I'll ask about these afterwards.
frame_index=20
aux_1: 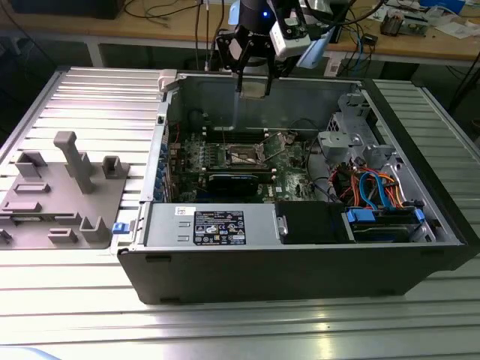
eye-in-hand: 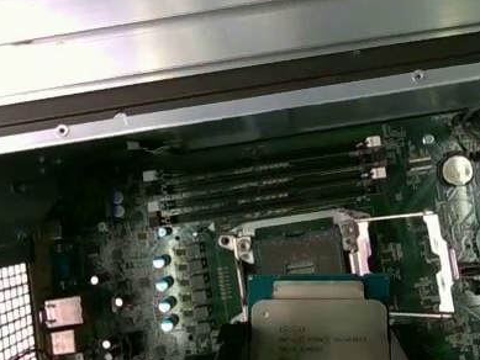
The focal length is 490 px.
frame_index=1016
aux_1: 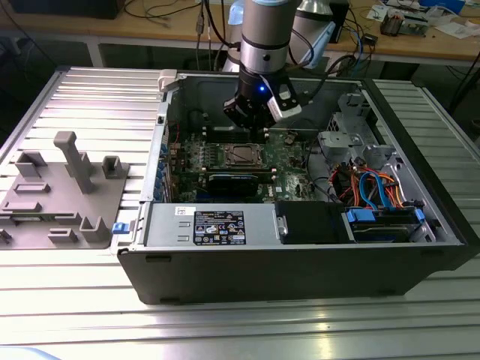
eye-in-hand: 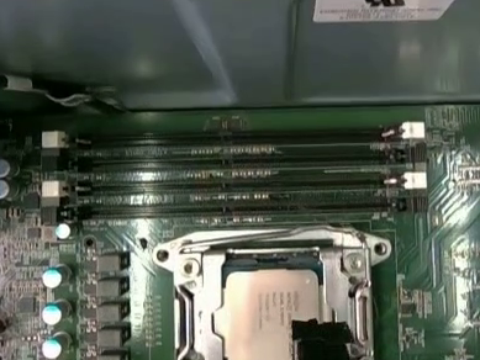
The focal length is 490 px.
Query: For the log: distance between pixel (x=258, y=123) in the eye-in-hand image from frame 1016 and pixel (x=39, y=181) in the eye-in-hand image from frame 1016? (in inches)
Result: 3.9
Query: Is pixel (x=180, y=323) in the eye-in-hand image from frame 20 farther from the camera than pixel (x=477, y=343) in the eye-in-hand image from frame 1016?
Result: Yes.
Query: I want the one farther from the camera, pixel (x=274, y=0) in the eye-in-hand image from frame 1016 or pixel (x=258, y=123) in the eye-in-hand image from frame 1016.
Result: pixel (x=258, y=123) in the eye-in-hand image from frame 1016
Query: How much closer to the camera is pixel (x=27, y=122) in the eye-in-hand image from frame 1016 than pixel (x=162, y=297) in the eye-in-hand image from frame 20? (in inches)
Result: 4.5
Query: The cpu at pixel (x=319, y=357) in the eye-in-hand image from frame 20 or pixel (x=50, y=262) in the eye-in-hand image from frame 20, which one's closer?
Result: cpu at pixel (x=319, y=357) in the eye-in-hand image from frame 20
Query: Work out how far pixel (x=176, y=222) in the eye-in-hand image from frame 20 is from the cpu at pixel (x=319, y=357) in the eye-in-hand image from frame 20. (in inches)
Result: 8.0
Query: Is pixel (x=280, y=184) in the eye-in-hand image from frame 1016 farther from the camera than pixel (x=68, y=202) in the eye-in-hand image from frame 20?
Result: No.
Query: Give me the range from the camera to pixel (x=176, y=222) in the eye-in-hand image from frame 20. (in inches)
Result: 13.3
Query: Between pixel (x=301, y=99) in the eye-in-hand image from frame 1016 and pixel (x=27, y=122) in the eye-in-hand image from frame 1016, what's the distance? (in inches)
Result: 4.8
